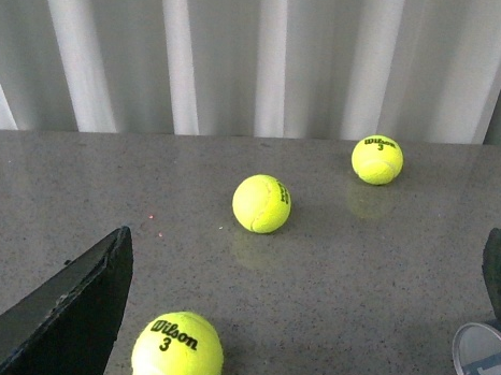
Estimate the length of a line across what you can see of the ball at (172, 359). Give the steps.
Actual span ≈ 6.8 cm
Edges: (131, 359), (223, 359)
Apparent span = 223 − 131 = 92 px
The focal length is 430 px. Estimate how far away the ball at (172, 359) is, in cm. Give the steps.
Distance from the camera = focal length × actual span ÷ apparent span = 430 × 6.8 ÷ 92 = 31.8 cm
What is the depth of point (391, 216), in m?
0.551
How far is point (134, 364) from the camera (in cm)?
31.4
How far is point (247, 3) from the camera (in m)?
0.613
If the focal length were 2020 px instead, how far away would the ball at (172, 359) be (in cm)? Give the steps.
Distance from the camera = focal length × actual span ÷ apparent span = 2020 × 6.8 ÷ 92 = 149.3 cm
